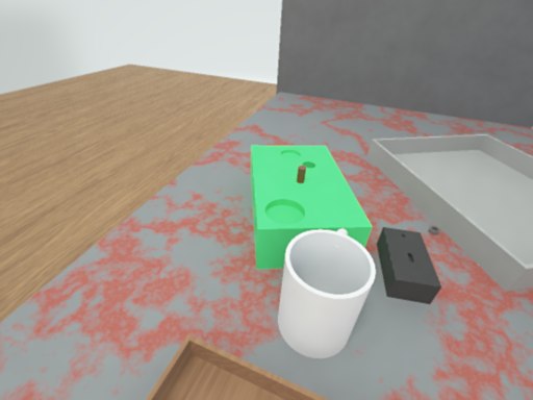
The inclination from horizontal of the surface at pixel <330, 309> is 90°.
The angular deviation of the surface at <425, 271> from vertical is 90°.
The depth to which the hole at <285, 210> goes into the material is 1 centimetre.
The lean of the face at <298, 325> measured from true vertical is 0°.
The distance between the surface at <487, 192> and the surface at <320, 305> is 44 centimetres.
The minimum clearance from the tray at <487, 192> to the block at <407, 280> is 7 centimetres.
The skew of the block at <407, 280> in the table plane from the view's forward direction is 9°.
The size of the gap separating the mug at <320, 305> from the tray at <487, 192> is 18 centimetres.
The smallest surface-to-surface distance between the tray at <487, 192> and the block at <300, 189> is 13 centimetres.
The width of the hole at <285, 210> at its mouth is 5 centimetres.
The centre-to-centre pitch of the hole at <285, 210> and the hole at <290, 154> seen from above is 14 centimetres.
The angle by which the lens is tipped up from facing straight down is 54°.
